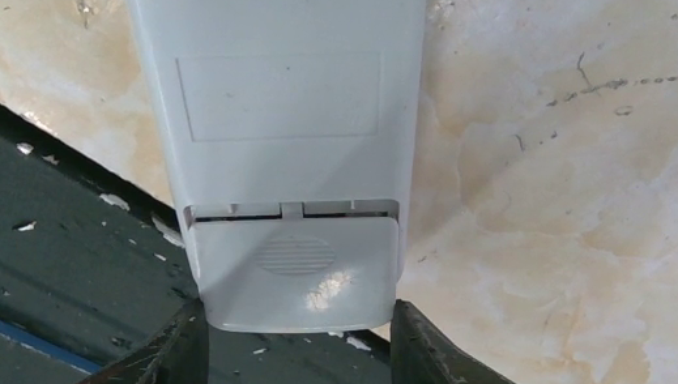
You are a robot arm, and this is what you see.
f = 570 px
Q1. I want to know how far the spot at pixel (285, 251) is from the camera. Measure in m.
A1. 0.129 meters

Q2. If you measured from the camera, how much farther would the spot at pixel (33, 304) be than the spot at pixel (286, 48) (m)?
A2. 0.060 meters

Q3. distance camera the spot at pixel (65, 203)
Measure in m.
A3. 0.142 meters

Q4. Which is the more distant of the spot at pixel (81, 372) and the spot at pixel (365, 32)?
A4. The spot at pixel (81, 372)

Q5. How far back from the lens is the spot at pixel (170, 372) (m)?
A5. 0.090 meters

